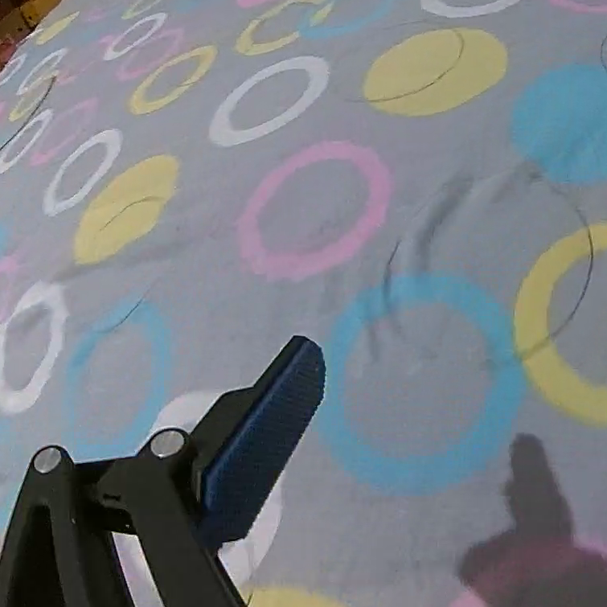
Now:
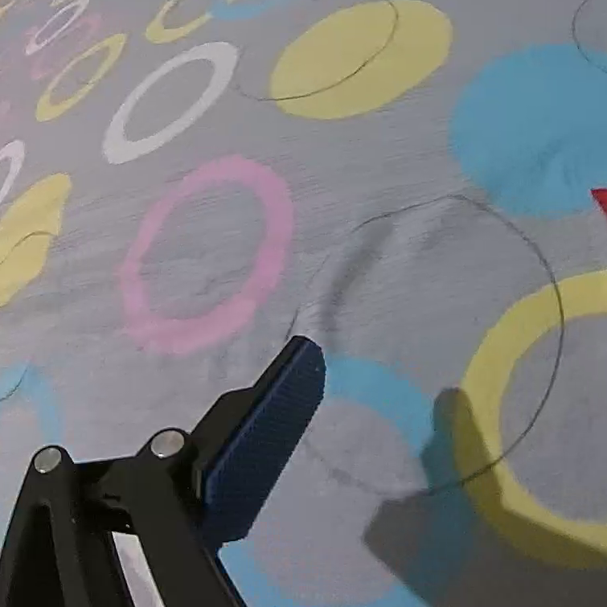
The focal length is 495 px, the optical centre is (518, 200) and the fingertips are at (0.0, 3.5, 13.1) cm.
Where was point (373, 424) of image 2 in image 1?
[453, 318]
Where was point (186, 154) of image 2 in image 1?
[291, 140]
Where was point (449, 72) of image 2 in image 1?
[507, 84]
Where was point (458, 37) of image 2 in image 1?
[512, 58]
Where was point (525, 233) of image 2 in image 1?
[565, 193]
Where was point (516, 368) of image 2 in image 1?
[558, 283]
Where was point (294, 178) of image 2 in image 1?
[390, 156]
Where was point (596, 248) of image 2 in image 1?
out of view
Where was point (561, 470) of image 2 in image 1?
[591, 351]
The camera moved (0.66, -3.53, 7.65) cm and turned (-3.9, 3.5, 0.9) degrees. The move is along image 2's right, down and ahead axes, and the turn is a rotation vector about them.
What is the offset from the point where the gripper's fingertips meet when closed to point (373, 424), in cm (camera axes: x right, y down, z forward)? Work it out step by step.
Same point in image 1: (453, 318)
Lens distortion: too large to triangulate
Estimated depth ≈ 15.1 cm
Right of the camera ≈ -4.9 cm
Down from the camera ≈ 7.6 cm
From the fingertips = (right, down, depth) - fingertips = (-4.9, 7.6, 15.1) - (0.0, 3.5, 13.1) = (-4.9, 4.1, 2.0) cm
Between the fingers? no
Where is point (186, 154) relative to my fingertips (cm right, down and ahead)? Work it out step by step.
Same point in image 1: (291, 140)
Lens distortion: too large to triangulate
Estimated depth ≈ 22.5 cm
Right of the camera ≈ -18.1 cm
Down from the camera ≈ -2.5 cm
From the fingertips = (right, down, depth) - fingertips = (-18.1, -2.5, 22.5) - (0.0, 3.5, 13.1) = (-18.1, -6.0, 9.4) cm
Between the fingers? no
